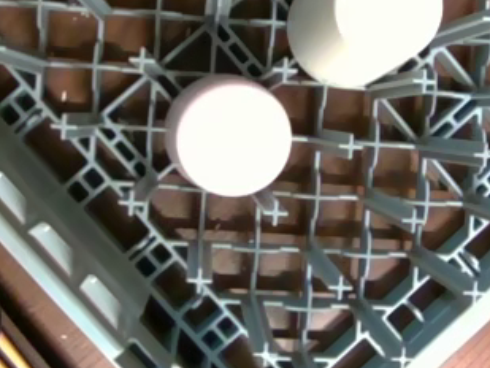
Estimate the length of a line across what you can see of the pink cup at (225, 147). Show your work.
True size ≈ 5.9 cm
Edge pixels: (212, 194), (246, 80)
Size in the image = √((246 - 212)² + (194 - 80)²) = 119 px
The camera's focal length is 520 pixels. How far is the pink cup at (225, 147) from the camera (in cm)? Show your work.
Distance from the camera = focal length · true size / size in the image = 520 · 5.9 / 119 = 25.8 cm
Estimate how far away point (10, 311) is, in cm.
35.1
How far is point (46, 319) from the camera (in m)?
0.353
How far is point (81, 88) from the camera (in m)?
0.347
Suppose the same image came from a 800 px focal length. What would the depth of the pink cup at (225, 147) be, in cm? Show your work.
Distance from the camera = focal length · true size / size in the image = 800 · 5.9 / 119 = 39.7 cm
